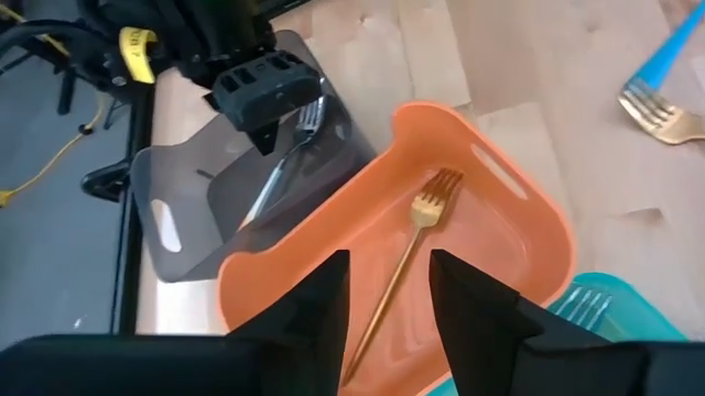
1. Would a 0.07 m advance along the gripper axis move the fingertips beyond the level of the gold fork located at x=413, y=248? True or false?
false
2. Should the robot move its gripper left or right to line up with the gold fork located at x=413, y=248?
right
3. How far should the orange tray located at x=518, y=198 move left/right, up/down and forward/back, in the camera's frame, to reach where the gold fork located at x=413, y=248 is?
left: 0.052 m, then down: 0.038 m, then forward: 0.066 m
